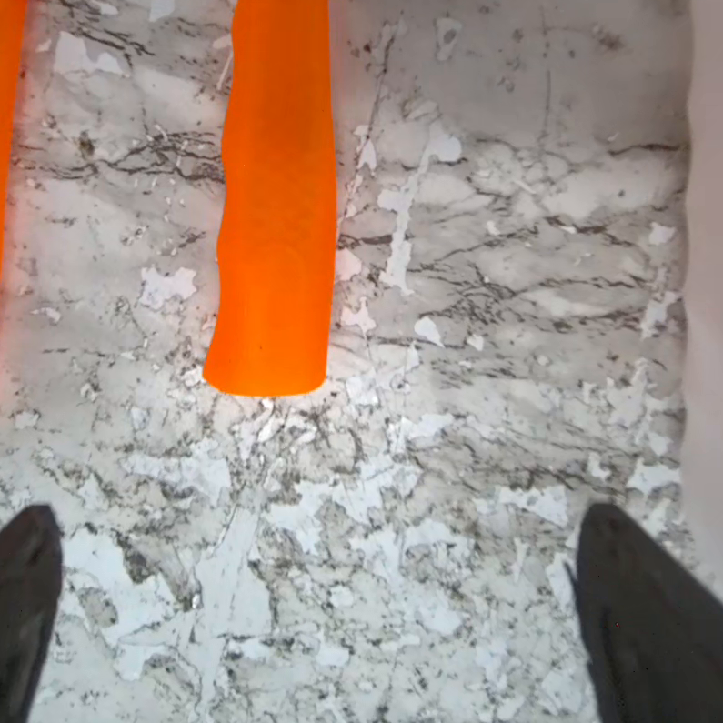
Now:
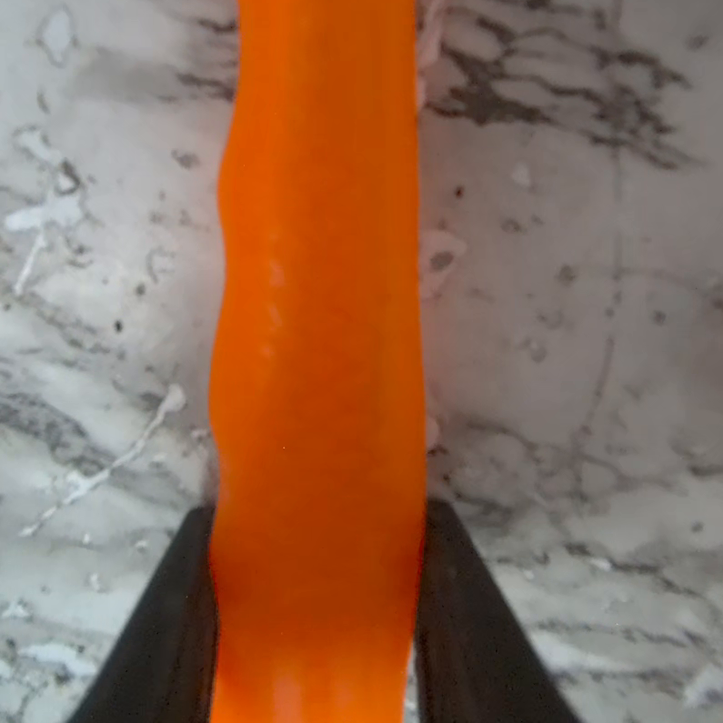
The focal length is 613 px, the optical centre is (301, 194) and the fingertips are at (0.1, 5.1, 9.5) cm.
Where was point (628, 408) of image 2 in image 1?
[566, 115]
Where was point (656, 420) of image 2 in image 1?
[582, 121]
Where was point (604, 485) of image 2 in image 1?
[561, 170]
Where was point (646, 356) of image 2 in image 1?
[569, 79]
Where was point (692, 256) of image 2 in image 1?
[582, 14]
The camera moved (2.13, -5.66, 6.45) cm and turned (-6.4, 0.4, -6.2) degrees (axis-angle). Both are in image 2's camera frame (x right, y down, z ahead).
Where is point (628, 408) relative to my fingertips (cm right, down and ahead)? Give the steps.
In image 1: (566, 115)
Lens distortion: small
With the camera's turn undone = (566, 115) rotated by (6.4, -0.4, 6.2) degrees = (577, 74)
Shift in y = 74 − 408 = -334 px
Pixels from centre = 74 − 194 = -120 px
Depth = (focal length × move down − pixels from centre × move ahead) ÷ shift = (613 × (-5.66) − (-120) × 6.45) ÷ (-334) = (-3469.58 − (-774)) ÷ (-334) = -2695.58 ÷ (-334) = 8.1 cm
Right of the camera ≈ 4.3 cm
Down from the camera ≈ 2.6 cm
Offset = (right, down, depth) − fingertips = (4.3, 2.6, 8.1) − (0.1, 5.1, 9.5) = (4.2, -2.5, -1.4) cm
Between the fingers? no
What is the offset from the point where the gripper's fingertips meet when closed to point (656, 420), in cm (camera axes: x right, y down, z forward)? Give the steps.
In image 1: (582, 121)
Lens distortion: small
With the camera's turn undone = (582, 121) rotated by (6.4, -0.4, 6.2) degrees = (592, 82)
Shift in y = 82 − 420 = -338 px
Pixels from centre = 82 − 194 = -112 px
Depth = (focal length × move down − pixels from centre × move ahead) ÷ shift = (613 × (-5.66) − (-112) × 6.45) ÷ (-338) = (-3469.58 − (-722.4)) ÷ (-338) = -2747.18 ÷ (-338) = 8.1 cm
Right of the camera ≈ 4.7 cm
Down from the camera ≈ 2.8 cm
Offset = (right, down, depth) − fingertips = (4.7, 2.8, 8.1) − (0.1, 5.1, 9.5) = (4.6, -2.3, -1.4) cm
Between the fingers? no
